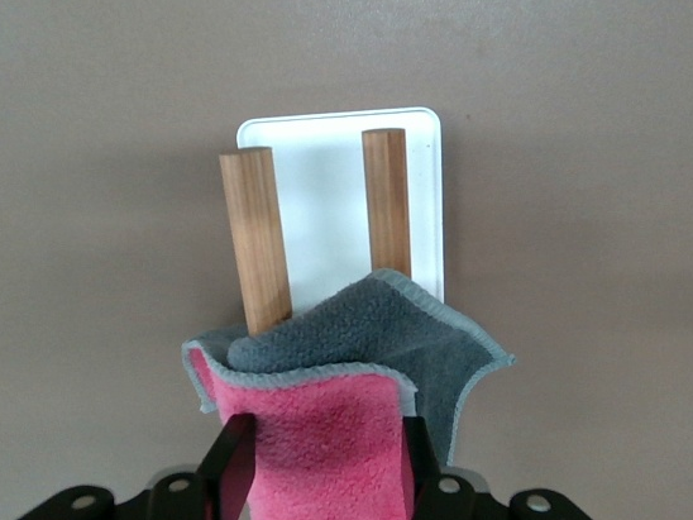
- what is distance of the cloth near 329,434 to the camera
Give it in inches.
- 6.2 inches
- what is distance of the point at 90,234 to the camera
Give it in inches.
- 11.3 inches
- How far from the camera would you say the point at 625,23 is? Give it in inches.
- 9.2 inches
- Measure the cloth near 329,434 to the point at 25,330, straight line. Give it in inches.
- 9.9 inches
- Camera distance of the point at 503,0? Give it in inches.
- 9.2 inches
